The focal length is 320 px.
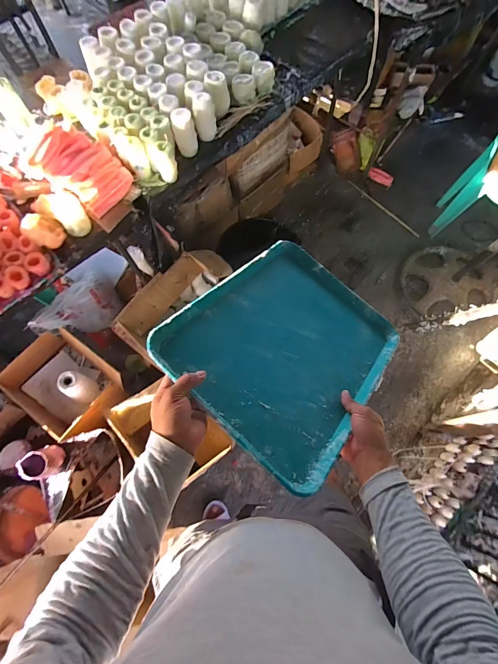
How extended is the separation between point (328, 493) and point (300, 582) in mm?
494

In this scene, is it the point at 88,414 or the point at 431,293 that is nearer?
the point at 88,414

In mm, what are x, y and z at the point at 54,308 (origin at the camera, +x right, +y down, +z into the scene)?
(-739, -90, 1203)

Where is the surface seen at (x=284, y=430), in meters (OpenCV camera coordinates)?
(0.056, 0.155, 0.499)

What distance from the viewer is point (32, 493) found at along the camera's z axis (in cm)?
117.3

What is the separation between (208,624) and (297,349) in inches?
17.02

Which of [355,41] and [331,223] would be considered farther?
[331,223]

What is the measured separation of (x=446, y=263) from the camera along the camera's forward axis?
1.51 metres

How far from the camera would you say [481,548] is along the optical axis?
716 millimetres

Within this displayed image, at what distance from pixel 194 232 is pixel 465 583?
1301 mm

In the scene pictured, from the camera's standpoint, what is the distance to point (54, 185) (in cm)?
86.1

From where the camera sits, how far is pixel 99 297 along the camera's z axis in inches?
49.47

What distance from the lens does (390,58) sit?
4.995 ft

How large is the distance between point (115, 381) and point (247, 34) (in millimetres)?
1316

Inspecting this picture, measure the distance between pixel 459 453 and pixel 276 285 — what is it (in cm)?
108.5

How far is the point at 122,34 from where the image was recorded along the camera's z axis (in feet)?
3.31

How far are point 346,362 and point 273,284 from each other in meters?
0.22

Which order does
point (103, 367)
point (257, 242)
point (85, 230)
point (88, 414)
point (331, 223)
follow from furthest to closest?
point (331, 223), point (257, 242), point (103, 367), point (88, 414), point (85, 230)

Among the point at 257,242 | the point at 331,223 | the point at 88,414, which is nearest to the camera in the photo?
the point at 88,414

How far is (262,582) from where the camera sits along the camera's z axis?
0.29 meters

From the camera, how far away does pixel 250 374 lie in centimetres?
53.8

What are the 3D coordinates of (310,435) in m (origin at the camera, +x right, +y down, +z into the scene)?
(0.099, 0.168, 0.514)

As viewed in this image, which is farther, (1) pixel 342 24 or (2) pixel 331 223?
(2) pixel 331 223
